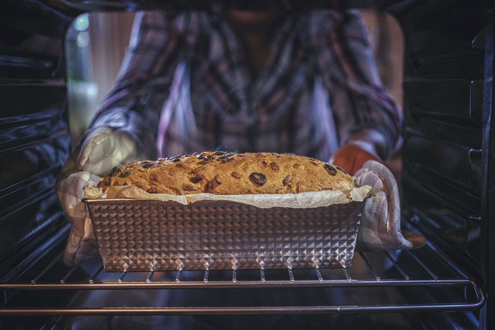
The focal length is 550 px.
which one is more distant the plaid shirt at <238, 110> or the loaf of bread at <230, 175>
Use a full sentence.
Of the plaid shirt at <238, 110> and the loaf of bread at <230, 175>, the camera is farther from the plaid shirt.

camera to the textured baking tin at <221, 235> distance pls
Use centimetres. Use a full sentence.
Along the camera's viewing axis, the textured baking tin at <221, 235> is 55.9 centimetres out.

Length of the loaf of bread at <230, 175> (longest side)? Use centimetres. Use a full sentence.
The estimated length of the loaf of bread at <230, 175> is 26.6 centimetres.

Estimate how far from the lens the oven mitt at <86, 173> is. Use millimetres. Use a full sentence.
From where the picture was taken, the oven mitt at <86, 173> is about 622 millimetres away.

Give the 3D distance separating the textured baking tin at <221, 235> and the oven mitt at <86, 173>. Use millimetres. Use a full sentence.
As the crow flies, the textured baking tin at <221, 235> to the oven mitt at <86, 173> is 178 millimetres.

